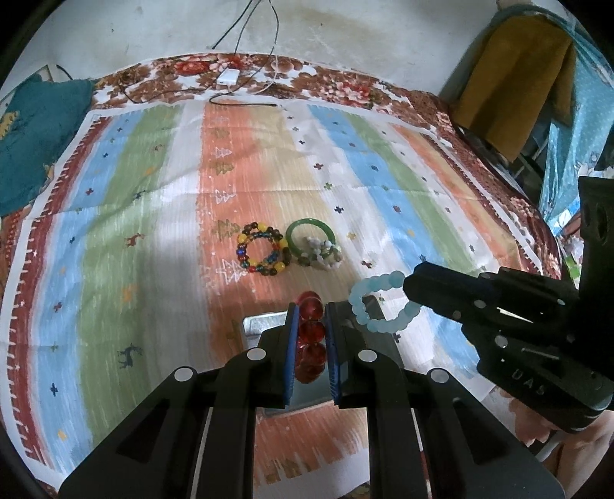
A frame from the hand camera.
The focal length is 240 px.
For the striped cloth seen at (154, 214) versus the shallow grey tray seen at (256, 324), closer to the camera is the shallow grey tray.
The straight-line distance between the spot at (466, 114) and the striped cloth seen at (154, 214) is 55.5 inches.
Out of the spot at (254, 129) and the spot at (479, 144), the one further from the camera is the spot at (479, 144).
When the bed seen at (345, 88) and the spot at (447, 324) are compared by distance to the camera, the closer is the spot at (447, 324).
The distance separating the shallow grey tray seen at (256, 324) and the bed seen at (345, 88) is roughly 37.7 inches.
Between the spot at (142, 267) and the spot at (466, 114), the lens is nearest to the spot at (142, 267).
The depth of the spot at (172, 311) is 9.1 inches.
